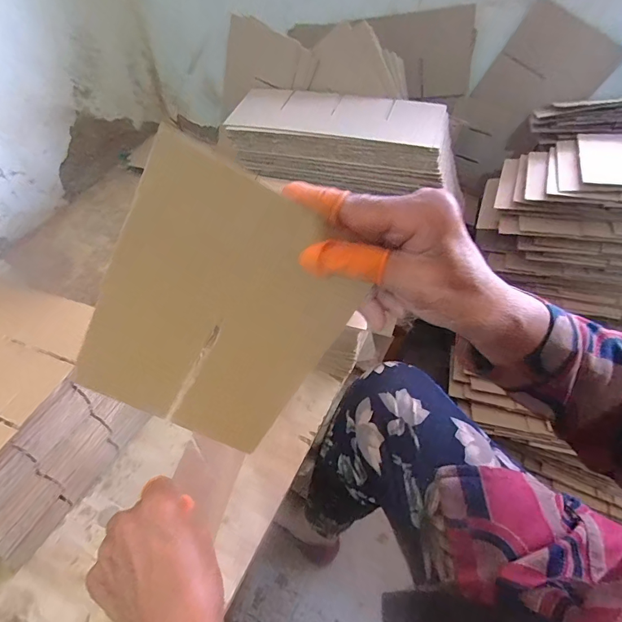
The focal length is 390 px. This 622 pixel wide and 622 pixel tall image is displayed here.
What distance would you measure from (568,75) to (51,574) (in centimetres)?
106.1

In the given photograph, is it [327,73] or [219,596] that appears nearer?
[219,596]

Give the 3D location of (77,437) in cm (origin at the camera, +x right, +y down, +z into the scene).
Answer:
(-27.7, 15.0, 46.7)

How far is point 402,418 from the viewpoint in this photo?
453mm

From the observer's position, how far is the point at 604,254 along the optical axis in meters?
0.56

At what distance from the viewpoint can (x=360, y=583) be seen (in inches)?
28.38

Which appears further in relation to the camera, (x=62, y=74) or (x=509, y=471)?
(x=62, y=74)

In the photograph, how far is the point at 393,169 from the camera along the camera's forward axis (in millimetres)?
620

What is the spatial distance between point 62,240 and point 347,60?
0.63 metres

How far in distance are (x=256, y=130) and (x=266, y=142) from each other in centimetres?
2.4

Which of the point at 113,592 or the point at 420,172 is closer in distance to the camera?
the point at 113,592

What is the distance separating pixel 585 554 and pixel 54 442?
554 millimetres

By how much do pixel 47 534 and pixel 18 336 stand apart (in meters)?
0.23

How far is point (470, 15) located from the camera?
641 millimetres

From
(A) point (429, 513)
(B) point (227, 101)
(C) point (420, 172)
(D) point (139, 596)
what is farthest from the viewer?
(B) point (227, 101)

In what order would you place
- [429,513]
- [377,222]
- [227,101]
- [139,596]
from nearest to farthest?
[377,222] → [139,596] → [429,513] → [227,101]

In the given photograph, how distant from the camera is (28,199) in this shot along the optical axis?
796 mm

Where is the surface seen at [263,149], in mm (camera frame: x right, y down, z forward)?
(-78, -267, 651)

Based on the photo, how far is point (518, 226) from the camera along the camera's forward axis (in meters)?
0.59

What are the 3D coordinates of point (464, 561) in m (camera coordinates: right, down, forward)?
(0.151, 0.246, 0.388)

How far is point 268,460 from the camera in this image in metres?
0.53

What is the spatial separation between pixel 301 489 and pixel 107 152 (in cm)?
87.6

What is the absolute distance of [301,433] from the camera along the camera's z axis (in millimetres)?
551
